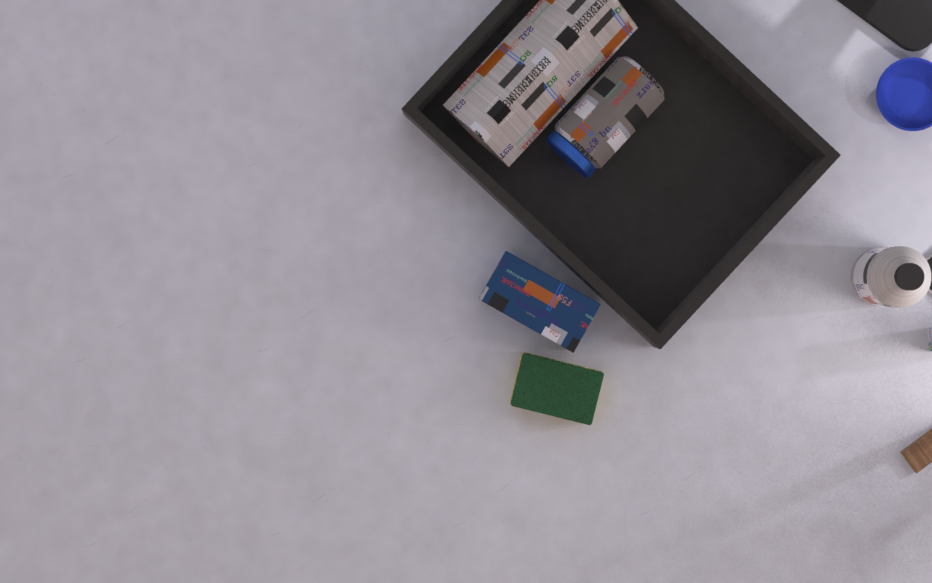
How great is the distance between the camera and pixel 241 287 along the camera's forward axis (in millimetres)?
2135

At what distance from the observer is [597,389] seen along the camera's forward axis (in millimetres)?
2101

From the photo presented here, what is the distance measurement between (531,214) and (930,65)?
1.646ft

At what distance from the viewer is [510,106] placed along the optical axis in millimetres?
2034

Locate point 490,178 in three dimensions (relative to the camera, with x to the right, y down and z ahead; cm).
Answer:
(2.8, -12.8, 205.9)

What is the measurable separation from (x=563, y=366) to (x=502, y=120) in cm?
29.4

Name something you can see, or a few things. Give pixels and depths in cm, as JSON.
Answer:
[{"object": "sponge", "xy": [556, 388], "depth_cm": 210.1}, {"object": "bowl", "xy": [906, 94], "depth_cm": 212.9}]

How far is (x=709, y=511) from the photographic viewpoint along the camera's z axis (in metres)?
2.137

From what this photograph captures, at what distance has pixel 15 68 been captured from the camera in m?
2.134

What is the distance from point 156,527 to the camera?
2.137m

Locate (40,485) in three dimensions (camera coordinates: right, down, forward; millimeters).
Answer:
(-500, 228, 2137)

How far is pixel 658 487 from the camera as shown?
213.6 cm

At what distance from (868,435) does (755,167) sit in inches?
13.43

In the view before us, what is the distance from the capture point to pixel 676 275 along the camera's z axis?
2.132 metres

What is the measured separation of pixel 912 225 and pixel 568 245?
0.405m
